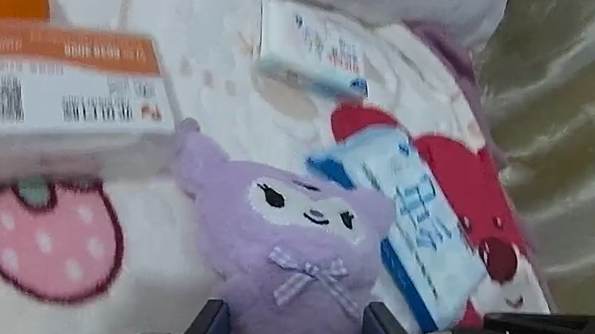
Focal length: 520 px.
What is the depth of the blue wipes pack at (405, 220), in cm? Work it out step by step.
True span ~ 12.3 cm
Endpoints: (348, 136), (466, 309)
Span in the image = sqrt((466 - 348)**2 + (309 - 136)**2) = 209 px
Depth = focal length * true span / span in the image = 520 * 12.3 / 209 = 30.6 cm
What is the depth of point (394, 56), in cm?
41.2
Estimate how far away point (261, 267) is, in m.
0.155
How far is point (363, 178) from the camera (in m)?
0.272
